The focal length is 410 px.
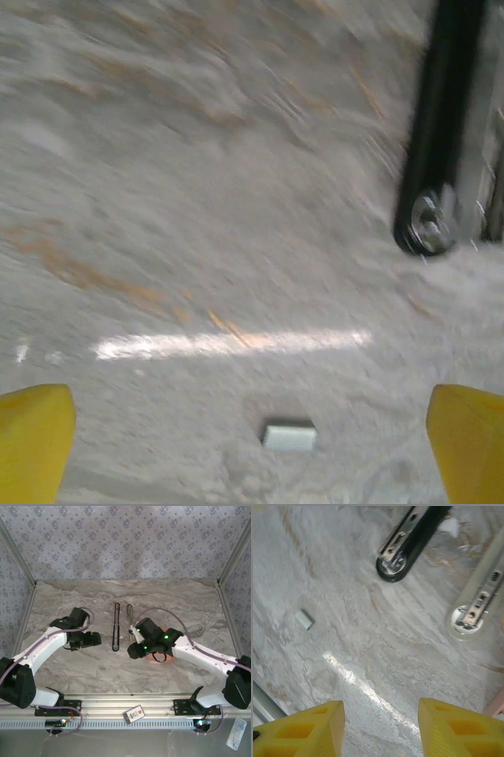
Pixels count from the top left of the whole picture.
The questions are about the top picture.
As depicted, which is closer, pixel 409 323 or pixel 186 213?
pixel 186 213

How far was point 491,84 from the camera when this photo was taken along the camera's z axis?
6.22 inches

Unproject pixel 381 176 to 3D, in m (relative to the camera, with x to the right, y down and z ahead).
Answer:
(0.059, -0.034, 0.187)

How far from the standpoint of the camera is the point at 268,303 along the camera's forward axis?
19.0 centimetres

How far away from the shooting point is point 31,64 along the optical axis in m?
0.14

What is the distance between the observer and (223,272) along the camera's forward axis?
0.18 metres

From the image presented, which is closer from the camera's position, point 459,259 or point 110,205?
point 110,205

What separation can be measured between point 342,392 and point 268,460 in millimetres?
52

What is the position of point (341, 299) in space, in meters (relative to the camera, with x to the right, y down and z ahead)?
(0.043, 0.023, 0.199)

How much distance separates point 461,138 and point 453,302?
0.09 m

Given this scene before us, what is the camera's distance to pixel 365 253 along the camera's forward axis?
19.5cm

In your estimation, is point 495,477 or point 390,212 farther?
point 390,212

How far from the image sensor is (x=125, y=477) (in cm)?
19.5

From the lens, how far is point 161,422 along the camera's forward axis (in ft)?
0.63

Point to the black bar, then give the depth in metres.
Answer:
(439,126), 0.178 metres

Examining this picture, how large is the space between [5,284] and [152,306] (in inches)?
2.28

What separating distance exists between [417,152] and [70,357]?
0.17m

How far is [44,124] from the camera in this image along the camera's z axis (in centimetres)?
14.9
